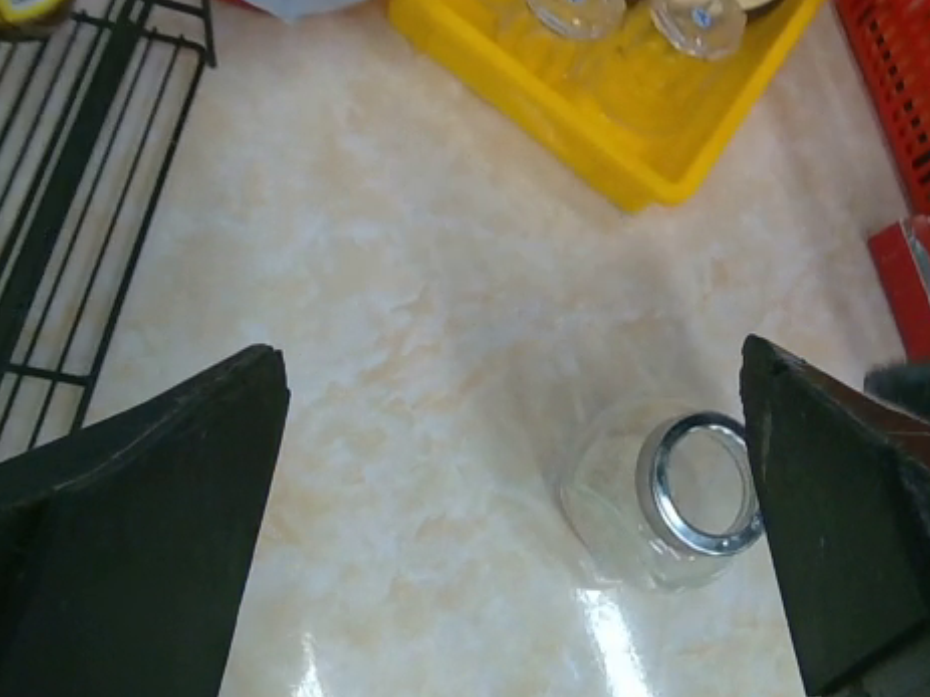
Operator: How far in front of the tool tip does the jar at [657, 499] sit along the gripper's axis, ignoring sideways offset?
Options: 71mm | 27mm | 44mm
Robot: 71mm
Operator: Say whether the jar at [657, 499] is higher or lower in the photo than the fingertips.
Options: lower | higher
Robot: lower
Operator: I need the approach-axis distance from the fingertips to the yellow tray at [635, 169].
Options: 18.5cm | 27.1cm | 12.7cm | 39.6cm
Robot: 27.1cm
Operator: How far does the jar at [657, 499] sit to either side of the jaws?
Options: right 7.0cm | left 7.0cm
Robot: right 7.0cm
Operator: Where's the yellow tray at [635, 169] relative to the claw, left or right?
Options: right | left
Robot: right
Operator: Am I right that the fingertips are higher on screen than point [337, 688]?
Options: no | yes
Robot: yes
